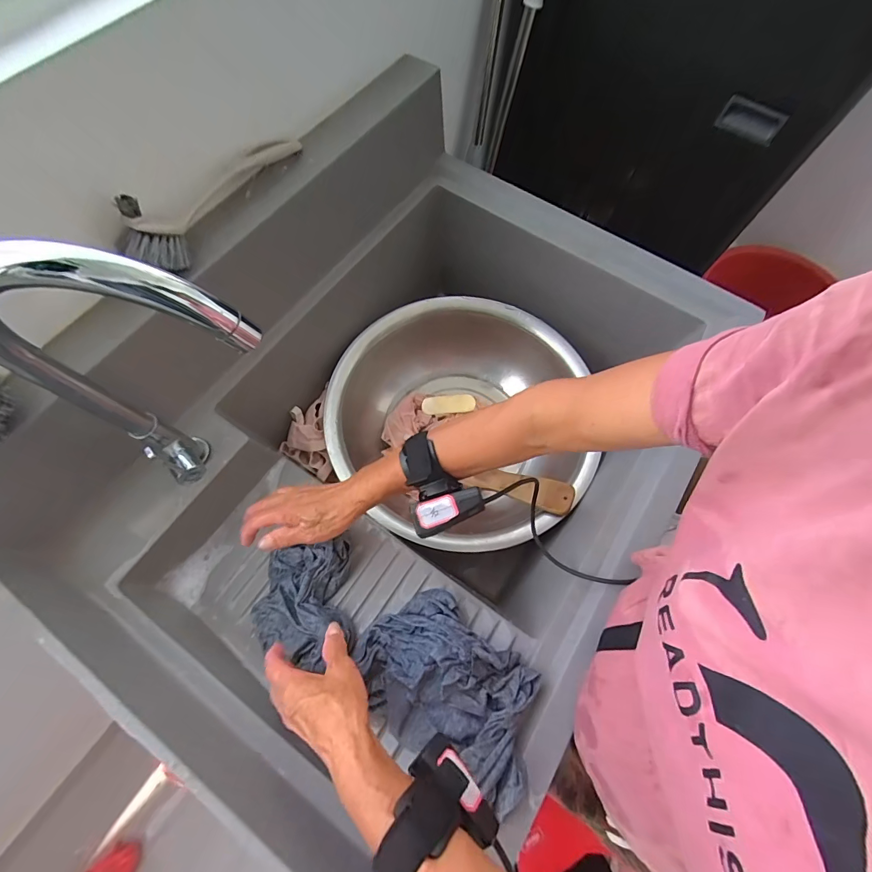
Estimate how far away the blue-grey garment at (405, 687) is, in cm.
41.7
